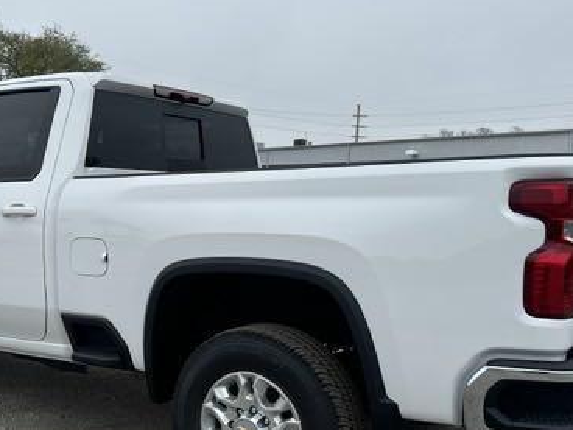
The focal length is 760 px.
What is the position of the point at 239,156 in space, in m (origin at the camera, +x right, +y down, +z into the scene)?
(-0.32, -0.38, 5.04)

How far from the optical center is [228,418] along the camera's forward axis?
307 cm

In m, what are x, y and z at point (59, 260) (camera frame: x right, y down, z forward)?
(-1.08, 0.22, 3.54)

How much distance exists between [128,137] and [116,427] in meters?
1.69

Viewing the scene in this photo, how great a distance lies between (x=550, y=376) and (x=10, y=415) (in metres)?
3.31

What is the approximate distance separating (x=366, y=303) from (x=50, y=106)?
6.87ft

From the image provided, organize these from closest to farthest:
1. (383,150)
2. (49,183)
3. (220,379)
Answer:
(220,379) < (49,183) < (383,150)

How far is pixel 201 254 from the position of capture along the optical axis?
10.2ft

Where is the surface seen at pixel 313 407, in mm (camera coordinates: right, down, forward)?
(101, 716, 2819)

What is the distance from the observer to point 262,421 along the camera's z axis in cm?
299

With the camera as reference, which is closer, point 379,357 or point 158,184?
point 379,357

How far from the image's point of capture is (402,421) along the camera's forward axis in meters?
2.82

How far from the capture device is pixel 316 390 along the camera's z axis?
2.82 m

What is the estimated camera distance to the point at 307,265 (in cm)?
286

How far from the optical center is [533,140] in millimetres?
17599

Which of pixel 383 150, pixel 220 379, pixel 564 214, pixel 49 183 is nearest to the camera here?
pixel 564 214

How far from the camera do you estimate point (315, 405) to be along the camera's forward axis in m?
2.82

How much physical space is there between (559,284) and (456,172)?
18.9 inches

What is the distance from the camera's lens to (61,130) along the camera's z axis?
380 centimetres

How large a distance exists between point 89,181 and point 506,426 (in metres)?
2.09

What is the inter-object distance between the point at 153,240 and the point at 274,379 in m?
0.81

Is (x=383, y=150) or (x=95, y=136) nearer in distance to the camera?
(x=95, y=136)

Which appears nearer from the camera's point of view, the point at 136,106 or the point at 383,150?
the point at 136,106
